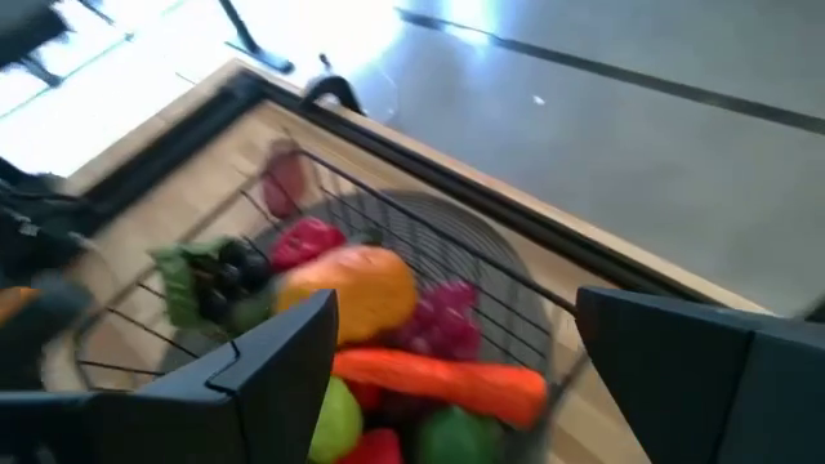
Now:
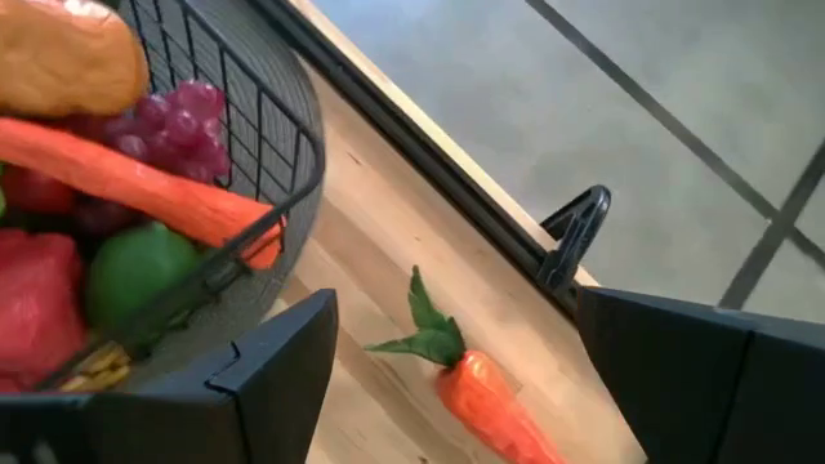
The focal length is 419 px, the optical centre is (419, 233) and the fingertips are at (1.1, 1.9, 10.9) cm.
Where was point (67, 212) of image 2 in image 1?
[379, 406]
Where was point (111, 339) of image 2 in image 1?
out of view
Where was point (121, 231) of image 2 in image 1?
[428, 417]
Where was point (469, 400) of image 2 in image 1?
out of view
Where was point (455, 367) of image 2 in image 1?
out of view
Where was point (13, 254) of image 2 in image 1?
[360, 455]
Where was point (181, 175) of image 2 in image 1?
[460, 361]
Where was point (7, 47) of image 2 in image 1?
[347, 302]
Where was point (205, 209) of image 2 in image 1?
[488, 387]
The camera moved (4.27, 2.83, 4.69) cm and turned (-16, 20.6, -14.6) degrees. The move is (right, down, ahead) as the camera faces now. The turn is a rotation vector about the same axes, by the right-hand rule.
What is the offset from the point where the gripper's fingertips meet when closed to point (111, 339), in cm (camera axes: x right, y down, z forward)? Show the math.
Same point in image 1: out of view, so can't triangulate
Depth by eye ≈ 16.7 cm
Right of the camera ≈ -12.5 cm
Down from the camera ≈ 4.3 cm
Offset = (right, down, depth) − fingertips = (-12.5, 4.3, 16.7) − (1.1, 1.9, 10.9) = (-13.6, 2.4, 5.8) cm
Would the fingertips close on that exact spot? no
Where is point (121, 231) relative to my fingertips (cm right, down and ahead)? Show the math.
Same point in image 1: (428, 417)
Lens distortion: small
With the camera's turn undone = (428, 417) rotated by (16, -20.6, 14.6) degrees = (245, 275)
Parallax in x = 245 − 121 = 124 px
Pixels from centre = 245 − 419 = -174 px
Depth = (focal length × move right − pixels from centre × move ahead) ÷ parallax = (419 × 4.27 − (-174) × 4.69) ÷ 124 = (1789.13 − (-816.06)) ÷ 124 = 2605.19 ÷ 124 = 21.0 cm
Right of the camera ≈ -15.2 cm
Down from the camera ≈ -0.1 cm
Offset = (right, down, depth) − fingertips = (-15.2, -0.1, 21.0) − (1.1, 1.9, 10.9) = (-16.3, -2.0, 10.1) cm
Would the fingertips close on that exact spot? no
